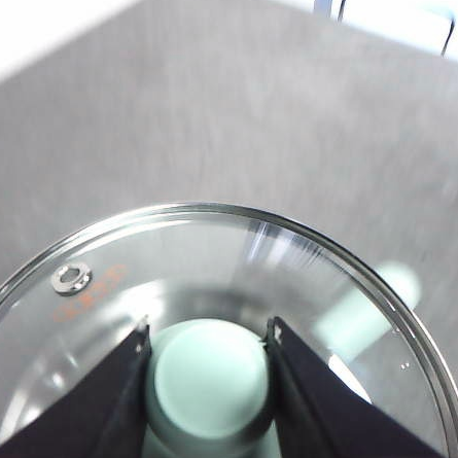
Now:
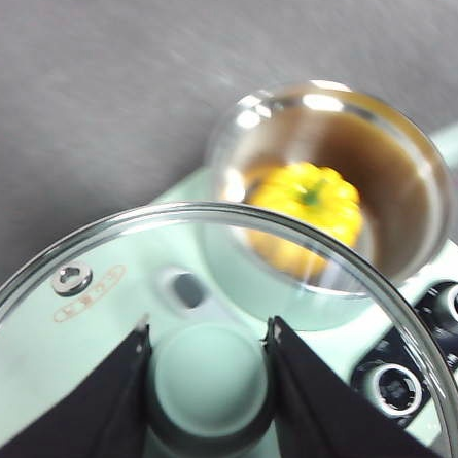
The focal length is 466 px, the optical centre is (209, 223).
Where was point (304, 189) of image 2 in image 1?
hidden
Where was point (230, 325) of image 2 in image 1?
moved
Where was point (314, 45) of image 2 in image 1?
[190, 194]
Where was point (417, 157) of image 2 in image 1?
hidden
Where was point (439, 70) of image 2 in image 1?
[333, 193]
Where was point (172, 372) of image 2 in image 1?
moved
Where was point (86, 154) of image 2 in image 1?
out of view
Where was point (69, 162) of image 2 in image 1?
out of view
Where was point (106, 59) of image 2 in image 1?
out of view
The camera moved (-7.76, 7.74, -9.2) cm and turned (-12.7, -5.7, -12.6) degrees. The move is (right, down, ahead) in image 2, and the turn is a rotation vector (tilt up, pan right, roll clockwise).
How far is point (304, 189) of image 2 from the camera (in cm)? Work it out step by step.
In image 1: hidden, so can't triangulate
Depth by eye ~ 32.9 cm
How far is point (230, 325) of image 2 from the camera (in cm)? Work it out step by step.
In image 1: it moved, so can't triangulate
Depth by eye ~ 11.1 cm
